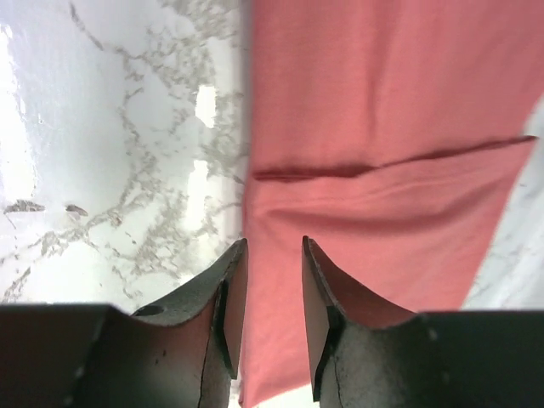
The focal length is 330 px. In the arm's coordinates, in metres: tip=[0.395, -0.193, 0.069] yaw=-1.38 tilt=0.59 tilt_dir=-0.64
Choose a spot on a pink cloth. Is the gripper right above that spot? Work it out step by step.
Pink cloth: at (392, 105)
Where the gripper would land: (231, 197)
Error right in the image ≈ 0.102 m
Error up in the image ≈ 0.044 m
Image right, in the arm's axes = (cos(yaw), sin(yaw)) = (cos(-1.38), sin(-1.38)) = (0.190, -0.982)
Image up, in the arm's axes = (-sin(yaw), cos(yaw)) = (0.982, 0.190)
Move = error right * image right + error up * image up = 0.102 * (0.190, -0.982) + 0.044 * (0.982, 0.190) = (0.063, -0.092) m
Goal = tip + move = (0.395, -0.193) + (0.063, -0.092) = (0.458, -0.285) m
Length of the move = sqrt(0.063^2 + (-0.092)^2) = 0.112 m
Lined up (within 0.02 m)? 0.112 >= 0.02, so no
